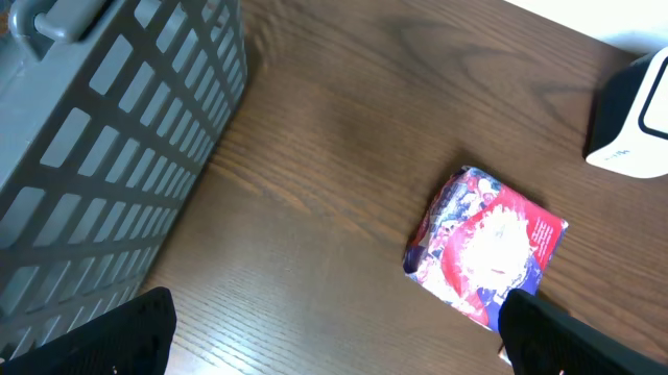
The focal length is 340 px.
How much does the wrist need to advance for the fingertips to be even with the red-purple packet at (485, 250)? Answer in inches. Reply in plain English.

7.6 inches forward.

How far forward is the scanner at (637, 119), measured from the fingertips along where the gripper points? Answer in inches. Reply in plain English.

I'd say 11.0 inches.

Do I correct left or right to get aligned with the red-purple packet at (485, 250)? Reply in plain English.

Right, as far as I can tell.

